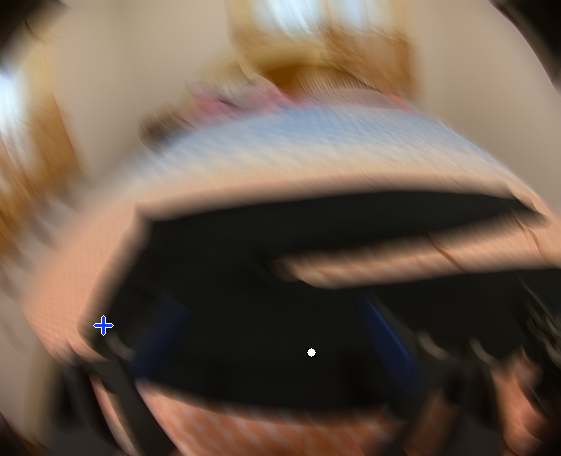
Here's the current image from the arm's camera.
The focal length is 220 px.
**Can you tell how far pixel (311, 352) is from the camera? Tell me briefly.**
The range from the camera to pixel (311, 352) is 153 millimetres.

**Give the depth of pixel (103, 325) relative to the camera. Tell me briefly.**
From the viewpoint of this photo, pixel (103, 325) is 185 millimetres away.

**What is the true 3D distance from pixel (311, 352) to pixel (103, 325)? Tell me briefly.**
Taking depth into account, pixel (311, 352) and pixel (103, 325) are 242 millimetres apart.

